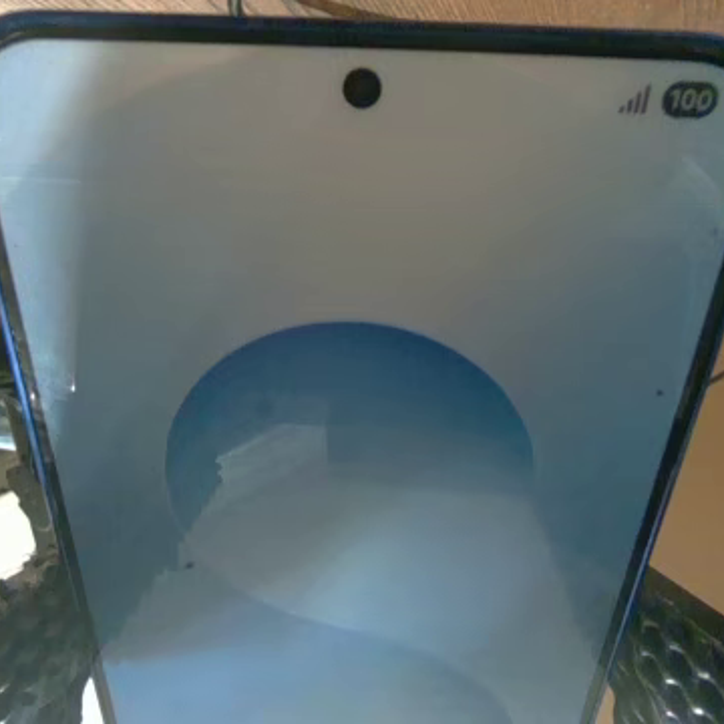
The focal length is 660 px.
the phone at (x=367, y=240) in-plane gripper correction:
right 2 mm, then up 55 mm
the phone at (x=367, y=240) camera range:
64 mm
